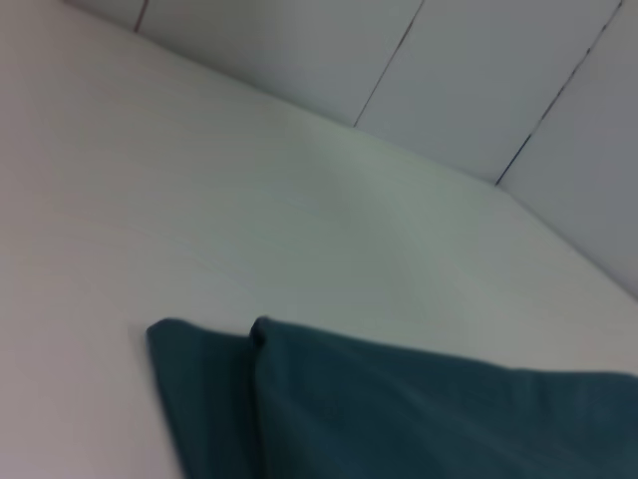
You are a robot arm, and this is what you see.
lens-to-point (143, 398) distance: 292 millimetres
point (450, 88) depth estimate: 1106 millimetres
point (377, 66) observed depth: 1030 millimetres
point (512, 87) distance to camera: 1156 millimetres
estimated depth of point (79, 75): 628 millimetres
